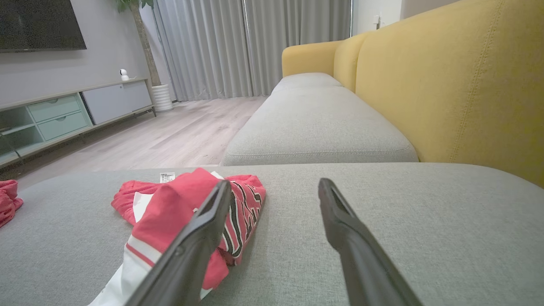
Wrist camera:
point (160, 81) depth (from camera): 3.2 m
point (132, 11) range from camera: 2.8 m
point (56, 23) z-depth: 2.0 m
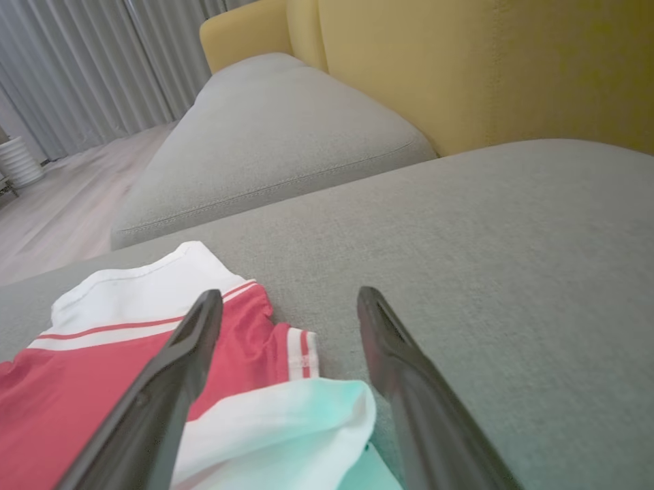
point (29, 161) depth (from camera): 2.6 m
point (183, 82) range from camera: 3.2 m
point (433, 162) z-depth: 0.4 m
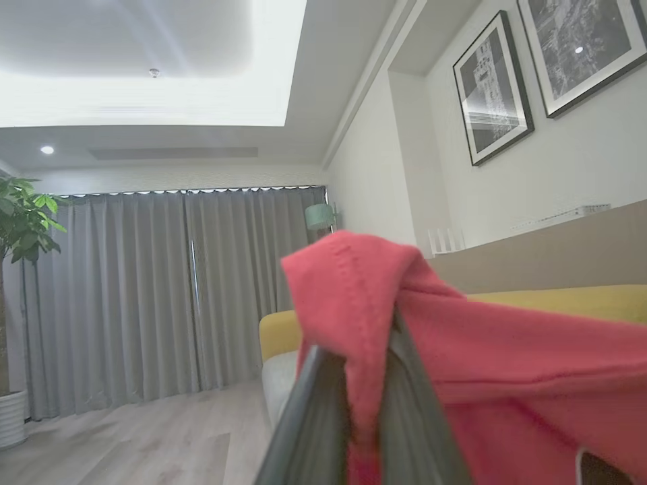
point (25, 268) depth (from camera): 3.2 m
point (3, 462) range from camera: 2.0 m
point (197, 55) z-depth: 2.4 m
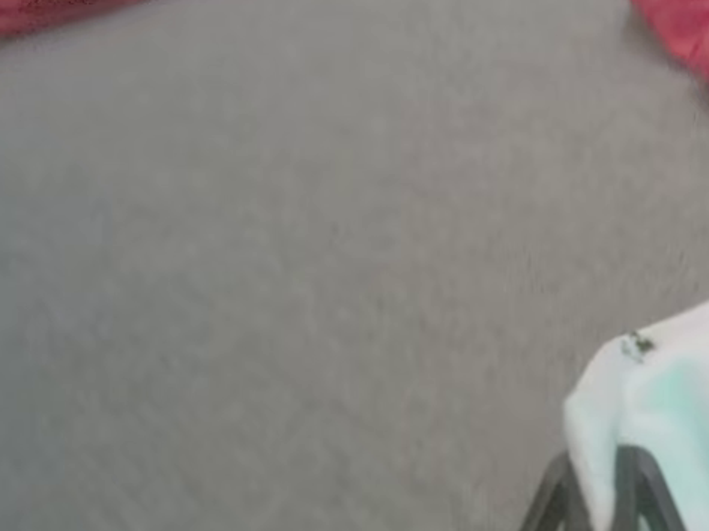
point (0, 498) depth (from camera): 0.2 m
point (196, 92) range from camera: 0.3 m
